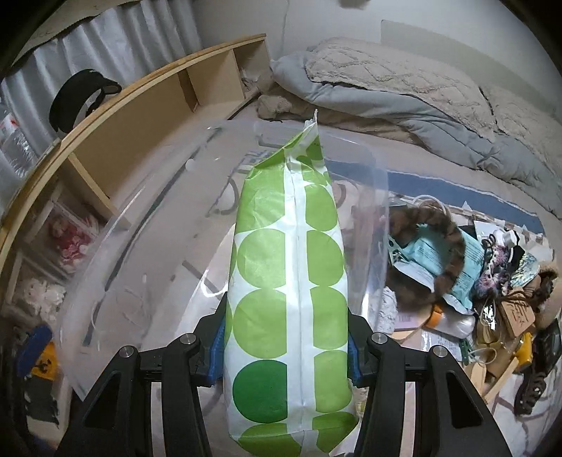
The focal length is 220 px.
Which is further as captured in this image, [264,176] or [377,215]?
[377,215]

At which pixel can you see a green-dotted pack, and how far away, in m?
[288, 281], 0.084 m

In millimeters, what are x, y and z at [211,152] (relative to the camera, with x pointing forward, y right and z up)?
(298, -108, 135)

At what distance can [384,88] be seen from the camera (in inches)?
19.07

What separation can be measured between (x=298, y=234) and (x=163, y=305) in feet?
1.117

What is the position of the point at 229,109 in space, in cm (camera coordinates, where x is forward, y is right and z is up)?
(73.7, -21.4, 52.8)

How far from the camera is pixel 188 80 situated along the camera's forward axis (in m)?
0.704

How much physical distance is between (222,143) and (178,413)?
32.9 cm

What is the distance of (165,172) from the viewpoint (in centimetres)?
23.7

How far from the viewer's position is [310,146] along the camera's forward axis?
0.117 meters

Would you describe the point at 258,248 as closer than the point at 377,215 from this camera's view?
Yes

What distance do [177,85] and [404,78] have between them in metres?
0.878

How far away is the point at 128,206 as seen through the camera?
0.196 metres

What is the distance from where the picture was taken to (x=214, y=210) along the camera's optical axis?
43.9 cm

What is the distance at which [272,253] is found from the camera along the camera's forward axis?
0.290 feet

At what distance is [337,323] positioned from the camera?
7.9 cm

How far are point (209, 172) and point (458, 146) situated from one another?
27.79 inches

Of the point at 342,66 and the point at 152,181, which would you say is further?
the point at 342,66
